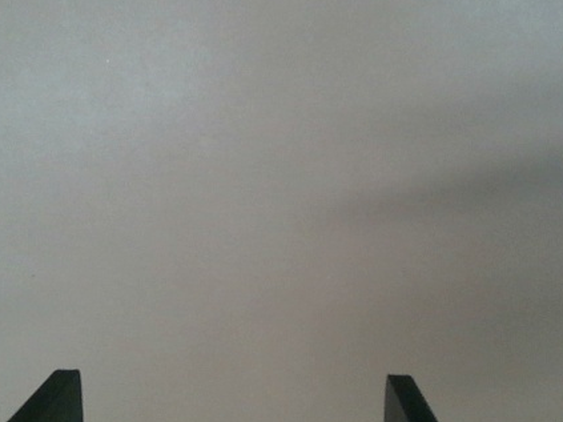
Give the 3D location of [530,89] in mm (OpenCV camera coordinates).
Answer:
(265, -129, 554)

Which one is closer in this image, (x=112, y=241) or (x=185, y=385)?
(x=112, y=241)

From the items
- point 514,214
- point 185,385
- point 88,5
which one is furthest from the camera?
point 185,385

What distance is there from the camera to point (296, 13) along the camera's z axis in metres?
0.54

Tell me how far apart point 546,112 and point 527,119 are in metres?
0.02

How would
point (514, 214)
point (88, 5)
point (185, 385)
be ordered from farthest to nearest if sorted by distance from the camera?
point (185, 385) → point (514, 214) → point (88, 5)

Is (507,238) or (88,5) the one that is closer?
(88,5)

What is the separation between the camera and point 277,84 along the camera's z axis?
0.55 meters

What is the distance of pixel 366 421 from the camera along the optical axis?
63.6 cm

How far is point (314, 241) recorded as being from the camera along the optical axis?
589 millimetres

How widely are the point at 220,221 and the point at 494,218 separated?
30.8 cm

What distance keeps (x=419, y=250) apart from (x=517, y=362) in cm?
18.5

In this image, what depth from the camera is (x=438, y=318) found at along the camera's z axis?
608 millimetres

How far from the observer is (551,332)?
0.61 m

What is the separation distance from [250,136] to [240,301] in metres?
0.19

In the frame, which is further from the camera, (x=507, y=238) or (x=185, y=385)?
(x=185, y=385)

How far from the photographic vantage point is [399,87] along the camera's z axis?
0.55 metres

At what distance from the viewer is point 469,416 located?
0.63 metres

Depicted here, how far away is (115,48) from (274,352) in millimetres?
390

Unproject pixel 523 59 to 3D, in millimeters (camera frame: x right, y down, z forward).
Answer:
(255, -160, 547)

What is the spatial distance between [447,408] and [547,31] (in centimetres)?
44.3

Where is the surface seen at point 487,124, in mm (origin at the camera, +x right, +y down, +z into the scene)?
(222, -93, 562)

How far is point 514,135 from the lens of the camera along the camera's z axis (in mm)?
564
